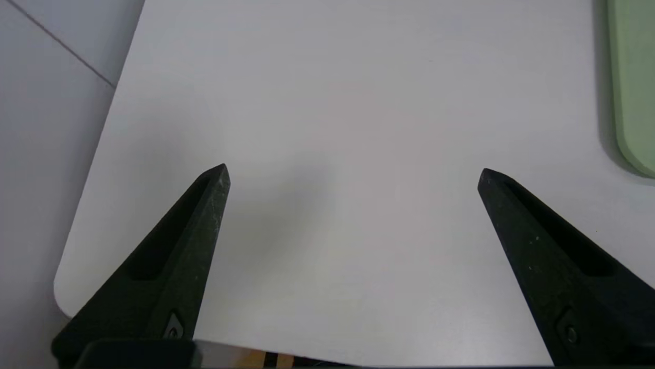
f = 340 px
Question: Tell me how far into the scene the point at (356, 288) sits, measured from the camera. Give it in cm. Number only.
Answer: 25.0

Question: Tell me how far into the scene the point at (311, 135) sits, measured from the camera. Give it in cm. Number only.
Answer: 28.1

Question: Tell me how far into the scene the point at (365, 345) sits, measured from the camera. Give it in cm. Number only.
Answer: 24.0

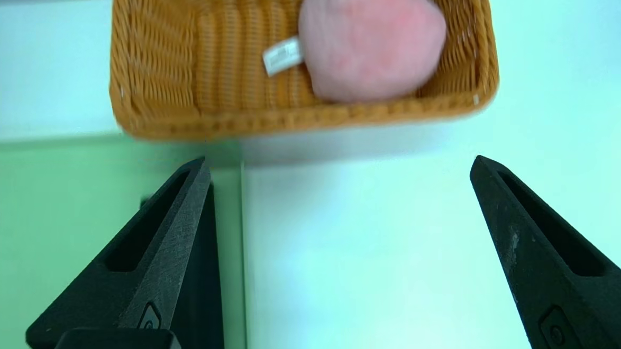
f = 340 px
Question: Tell me how far into the scene the point at (434, 304) sits, measured from the camera. Give it in cm. Number only.
Answer: 30.4

Question: Tell me how far into the scene the point at (90, 242) sits, measured from the camera. Give it in cm. Number only.
Answer: 32.3

Question: Tell me how far into the scene the point at (390, 229) sits, measured from the camera. Give it in cm. Number only.
Answer: 32.0

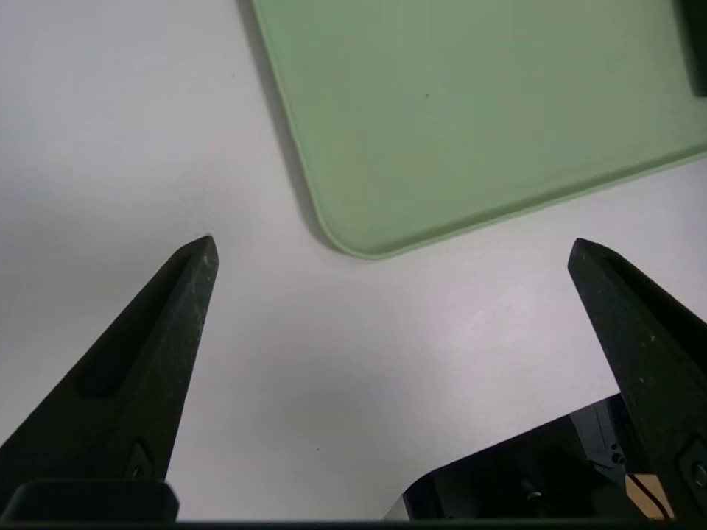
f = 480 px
Question: Tell me how far into the scene the point at (351, 205) sits, measured from the camera. Give it in cm. Number only.
Answer: 28.6

Question: Tell me how far into the scene the point at (182, 379) sits, measured from the camera. Give it in cm. Number only.
Answer: 9.8

Question: Tell me how far into the scene the point at (392, 171) sits, measured from the camera. Give it in cm. Number only.
Answer: 29.1

